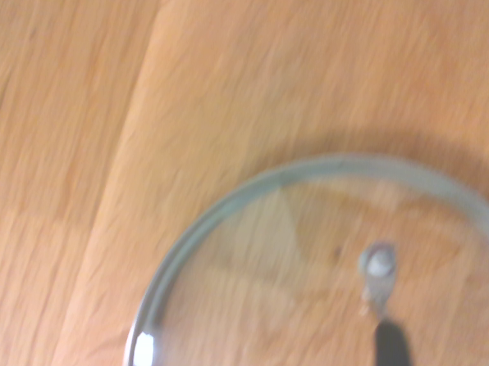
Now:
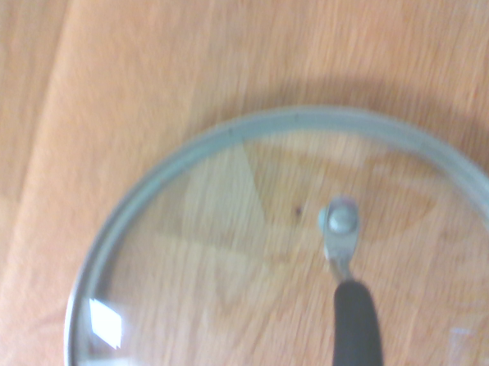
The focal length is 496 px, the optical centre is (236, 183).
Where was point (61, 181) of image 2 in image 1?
[128, 213]
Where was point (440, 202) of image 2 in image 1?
[468, 247]
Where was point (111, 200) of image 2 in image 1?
[170, 232]
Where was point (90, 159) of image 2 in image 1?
[155, 195]
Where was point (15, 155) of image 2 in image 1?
[90, 189]
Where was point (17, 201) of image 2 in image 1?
[89, 230]
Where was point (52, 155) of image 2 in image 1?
[121, 191]
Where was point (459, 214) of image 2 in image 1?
[486, 259]
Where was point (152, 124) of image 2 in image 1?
[210, 166]
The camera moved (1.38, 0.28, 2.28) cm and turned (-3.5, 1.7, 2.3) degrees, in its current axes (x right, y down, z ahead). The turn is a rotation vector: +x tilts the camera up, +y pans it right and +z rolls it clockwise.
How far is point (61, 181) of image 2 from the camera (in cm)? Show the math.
Same point in image 1: (128, 213)
Lens distortion: small
With the camera's turn undone = (128, 213) rotated by (3.5, -1.7, -2.3) degrees = (113, 187)
Disparity in x = 113 - 61 = 52 px
Pixels from centre = 113 - 236 = -123 px
Depth = (focal length * move right - pixels from centre * move ahead) / disparity = (496 * 1.38 - (-123) * 2.28) / 52 = (684.48 - (-280.44)) / 52 = 964.92 / 52 = 18.6 cm
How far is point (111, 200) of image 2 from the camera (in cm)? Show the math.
Same point in image 1: (170, 232)
Lens distortion: small
With the camera's turn undone = (170, 232) rotated by (3.5, -1.7, -2.3) degrees = (157, 205)
Disparity in x = 157 - 111 = 46 px
Pixels from centre = 157 - 236 = -79 px
Depth = (focal length * move right - pixels from centre * move ahead) / disparity = (496 * 1.38 - (-79) * 2.28) / 46 = (684.48 - (-180.12)) / 46 = 864.6 / 46 = 18.8 cm
